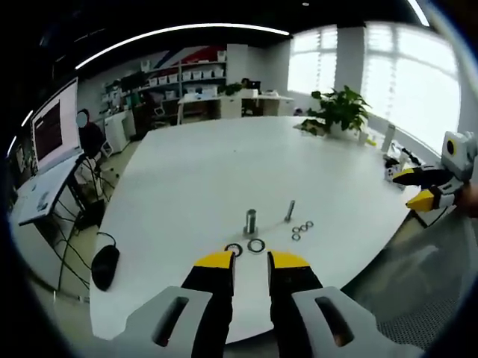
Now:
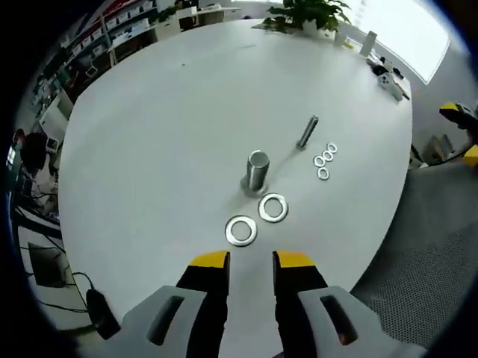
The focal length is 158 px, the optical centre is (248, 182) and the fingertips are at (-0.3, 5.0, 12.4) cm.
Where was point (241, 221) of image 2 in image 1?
[236, 247]
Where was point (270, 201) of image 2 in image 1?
[256, 242]
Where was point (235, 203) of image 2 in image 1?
[236, 238]
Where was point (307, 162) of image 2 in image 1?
[288, 228]
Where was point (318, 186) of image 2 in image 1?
[290, 242]
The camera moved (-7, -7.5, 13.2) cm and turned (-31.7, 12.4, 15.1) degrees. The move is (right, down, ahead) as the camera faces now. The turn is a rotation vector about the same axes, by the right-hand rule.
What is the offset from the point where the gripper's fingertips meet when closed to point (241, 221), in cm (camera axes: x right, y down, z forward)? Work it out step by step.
Same point in image 1: (236, 247)
Lens distortion: too large to triangulate
Depth ≈ 17.5 cm
Right of the camera ≈ -0.8 cm
Down from the camera ≈ 4.5 cm
Offset = (right, down, depth) - fingertips = (-0.8, 4.5, 17.5) - (-0.3, 5.0, 12.4) = (-0.5, -0.5, 5.1) cm
Between the fingers? no
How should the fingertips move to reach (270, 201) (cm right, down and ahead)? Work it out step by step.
Same point in image 1: (256, 242)
Lens distortion: too large to triangulate
Depth ≈ 18.5 cm
Right of the camera = (x - centre x) × depth / focal length = (270 - 248) × 18.5 / 158 = 2.6 cm
Down from the camera = (y - centre y) × depth / focal length = (201 - 182) × 18.5 / 158 = 2.2 cm
Offset = (right, down, depth) - fingertips = (2.6, 2.2, 18.5) - (-0.3, 5.0, 12.4) = (2.9, -2.8, 6.1) cm
Between the fingers? no
